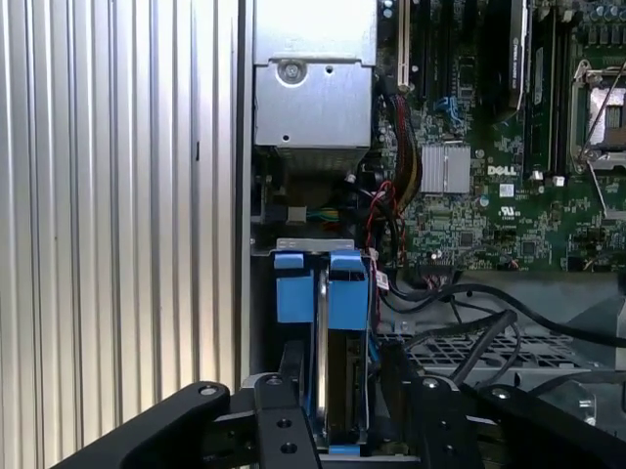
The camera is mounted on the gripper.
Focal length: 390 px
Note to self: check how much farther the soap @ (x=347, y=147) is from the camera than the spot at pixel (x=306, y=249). I can't find the soap in this picture.
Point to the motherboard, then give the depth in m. (x=470, y=205), 0.357 metres
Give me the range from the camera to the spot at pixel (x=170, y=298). 0.375 metres
